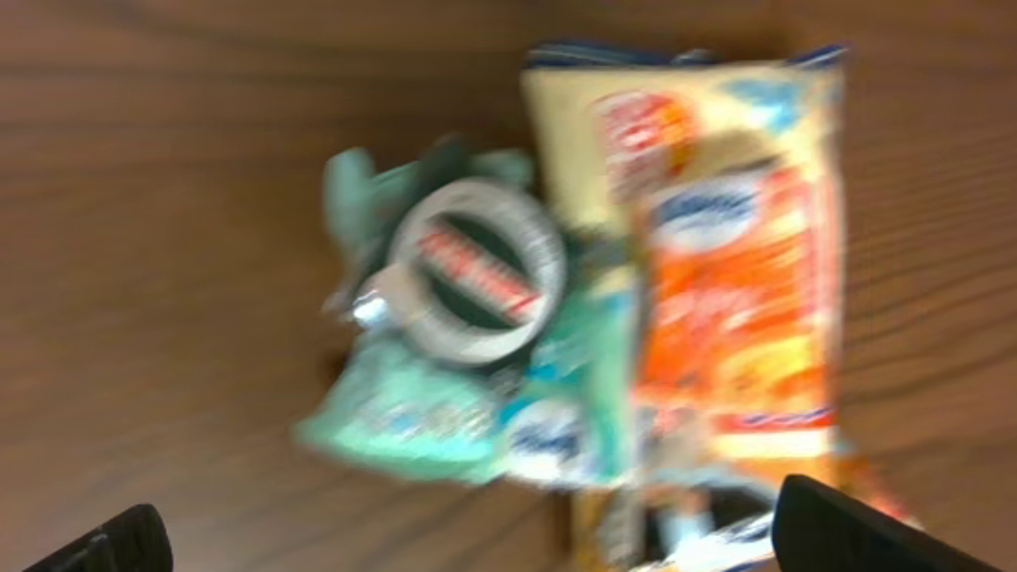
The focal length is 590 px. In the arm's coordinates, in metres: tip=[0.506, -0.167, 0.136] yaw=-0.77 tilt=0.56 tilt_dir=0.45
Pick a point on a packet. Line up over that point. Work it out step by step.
Packet: pixel (689, 148)
Spot straight below the gripper: (385, 457)
Gap right in the image ≈ 0.106 m
Gap up in the image ≈ 0.112 m
Image right, in the arm's axes = (cos(yaw), sin(yaw)) = (cos(-0.77), sin(-0.77)) = (0.718, -0.696)
Image up, in the arm's axes = (-sin(yaw), cos(yaw)) = (0.696, 0.718)
Move = gap right * image right + gap up * image up = 0.106 * (0.718, -0.696) + 0.112 * (0.696, 0.718) = (0.154, 0.007) m
Goal = tip + move = (0.506, -0.167) + (0.154, 0.007) = (0.660, -0.160) m
Length of the move = sqrt(0.154^2 + 0.007^2) = 0.154 m
Already lined up (within 0.02 m)? 0.154 >= 0.02, so no
